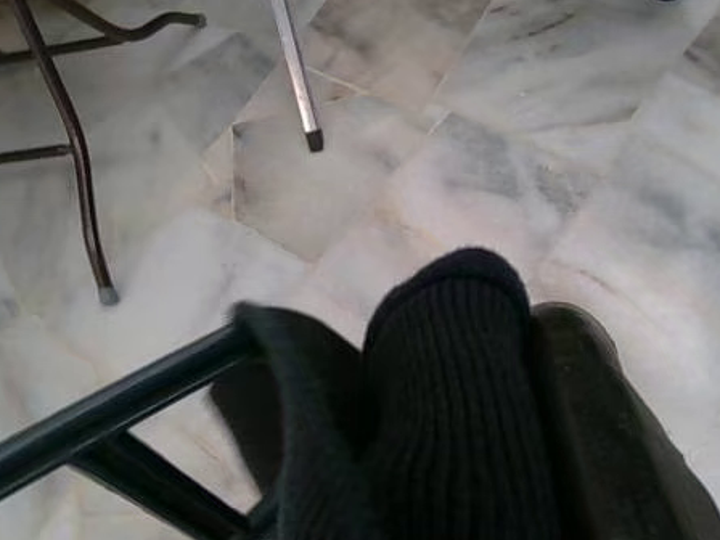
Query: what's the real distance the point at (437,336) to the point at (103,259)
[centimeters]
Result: approx. 95.8 cm
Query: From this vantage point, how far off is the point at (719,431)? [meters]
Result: approx. 0.679 m
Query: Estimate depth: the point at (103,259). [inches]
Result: approx. 37.5 in
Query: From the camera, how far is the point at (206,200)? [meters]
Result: approx. 1.032 m
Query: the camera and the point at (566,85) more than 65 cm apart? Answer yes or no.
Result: yes
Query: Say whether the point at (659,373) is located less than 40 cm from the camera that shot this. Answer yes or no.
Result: no
